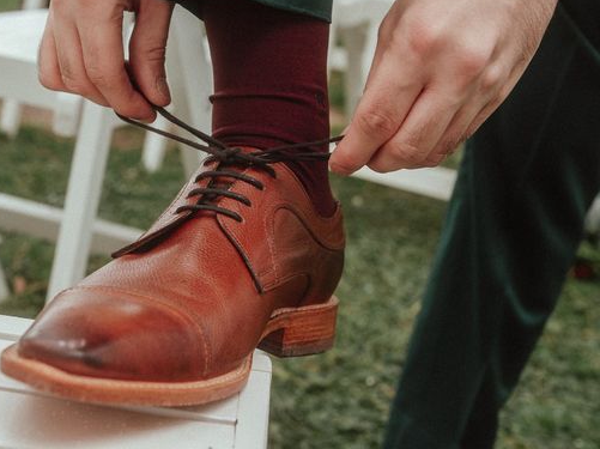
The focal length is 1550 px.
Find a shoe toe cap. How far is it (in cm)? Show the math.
Pixel: (116, 339)
Edges: (30, 329), (205, 349)
Size in the image = √((205 − 30)² + (349 − 329)²) = 176 px
Actual size ≈ 11.2 cm
Depth = focal length × actual size / size in the image = 1550 × 11.2 / 176 = 98.6 cm
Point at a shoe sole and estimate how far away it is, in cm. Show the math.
Pixel: (187, 393)
Edges: (5, 374), (333, 338)
Size in the image = √((333 − 5)² + (374 − 338)²) = 330 px
Actual size ≈ 21.1 cm
Depth = focal length × actual size / size in the image = 1550 × 21.1 / 330 = 99.1 cm
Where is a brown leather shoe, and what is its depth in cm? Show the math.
Pixel: (195, 296)
Edges: (32, 384), (341, 217)
Size in the image = √((341 − 32)² + (384 − 217)²) = 351 px
Actual size ≈ 24.2 cm
Depth = focal length × actual size / size in the image = 1550 × 24.2 / 351 = 106.9 cm
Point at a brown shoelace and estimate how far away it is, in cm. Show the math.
Pixel: (229, 162)
Edges: (119, 116), (327, 157)
Size in the image = √((327 − 119)² + (157 − 116)²) = 212 px
Actual size ≈ 15.9 cm
Depth = focal length × actual size / size in the image = 1550 × 15.9 / 212 = 116.2 cm
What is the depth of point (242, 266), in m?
1.107
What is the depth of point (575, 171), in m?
1.372
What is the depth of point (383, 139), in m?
1.032
